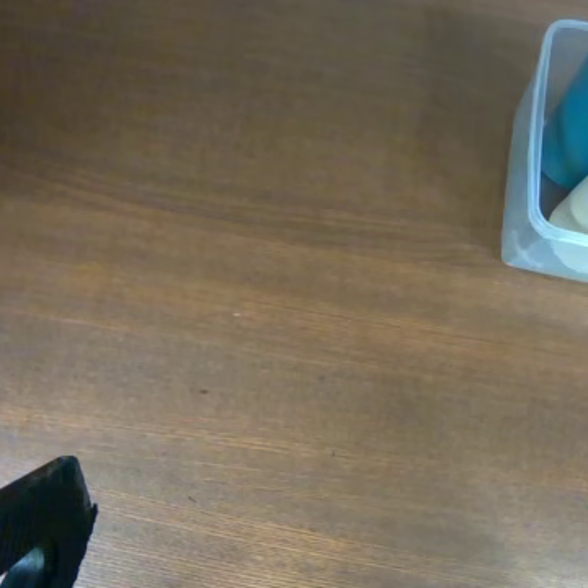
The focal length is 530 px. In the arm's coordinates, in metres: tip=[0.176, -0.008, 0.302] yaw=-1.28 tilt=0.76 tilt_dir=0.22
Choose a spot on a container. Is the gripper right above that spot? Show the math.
Container: pixel (541, 247)
Spot straight below the gripper: (319, 466)
Offset right in the image ≈ 0.158 m
Offset up in the image ≈ 0.153 m
Image right, in the arm's axes = (cos(yaw), sin(yaw)) = (cos(-1.28), sin(-1.28)) = (0.287, -0.958)
Image up, in the arm's axes = (-sin(yaw), cos(yaw)) = (0.958, 0.287)
Move = offset right × image right + offset up × image up = 0.158 × (0.287, -0.958) + 0.153 × (0.958, 0.287) = (0.192, -0.107) m
New position = tip + move = (0.176, -0.008) + (0.192, -0.107) = (0.368, -0.115) m
Length of the move = √(0.192² + (-0.107)²) = 0.220 m
Lined up (within 0.02 m)? 0.220 ≥ 0.02, so no
